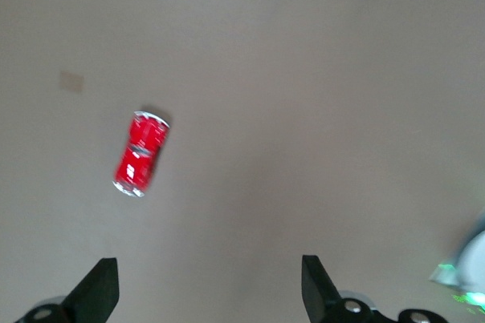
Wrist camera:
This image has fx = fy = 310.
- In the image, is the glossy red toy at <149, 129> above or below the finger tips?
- In the image, the glossy red toy at <149, 129> is above the finger tips.
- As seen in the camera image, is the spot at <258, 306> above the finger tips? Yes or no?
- No.
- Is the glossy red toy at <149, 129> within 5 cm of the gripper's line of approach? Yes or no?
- no
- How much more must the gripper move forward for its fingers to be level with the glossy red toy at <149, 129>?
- To be level with the glossy red toy at <149, 129>, the gripper must still advance 23.4 cm.
